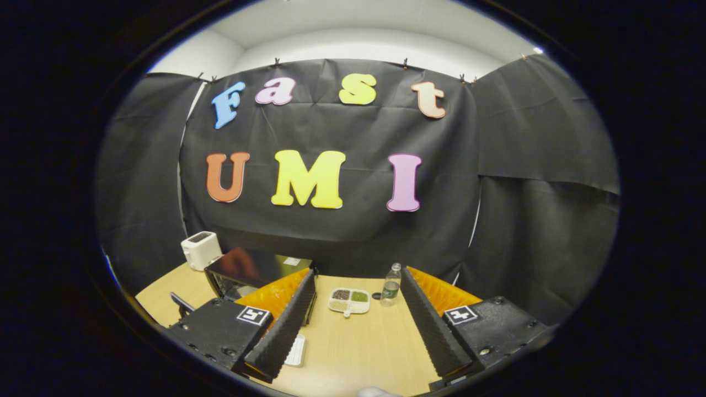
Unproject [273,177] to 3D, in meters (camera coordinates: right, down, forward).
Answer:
(-0.379, -0.130, 0.761)

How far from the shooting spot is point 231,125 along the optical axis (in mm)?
705

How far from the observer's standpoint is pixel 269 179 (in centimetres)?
76.1

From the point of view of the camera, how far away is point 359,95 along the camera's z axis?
71.7cm

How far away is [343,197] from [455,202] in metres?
0.549

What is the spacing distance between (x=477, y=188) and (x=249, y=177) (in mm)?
1160

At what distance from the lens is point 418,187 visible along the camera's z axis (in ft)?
2.500

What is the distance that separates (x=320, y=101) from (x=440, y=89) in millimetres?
665

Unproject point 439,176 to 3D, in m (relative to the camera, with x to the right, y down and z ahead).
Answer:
(0.406, -0.141, 0.765)

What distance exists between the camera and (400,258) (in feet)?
2.619

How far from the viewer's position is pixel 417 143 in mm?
744

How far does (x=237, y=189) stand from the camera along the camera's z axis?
2.474 feet

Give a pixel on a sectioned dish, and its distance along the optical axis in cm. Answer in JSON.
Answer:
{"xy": [348, 301], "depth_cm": 55.2}

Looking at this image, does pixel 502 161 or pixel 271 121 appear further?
pixel 271 121

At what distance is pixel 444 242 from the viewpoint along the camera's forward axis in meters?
0.790

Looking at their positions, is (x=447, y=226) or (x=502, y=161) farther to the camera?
(x=447, y=226)

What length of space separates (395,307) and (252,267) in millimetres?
520
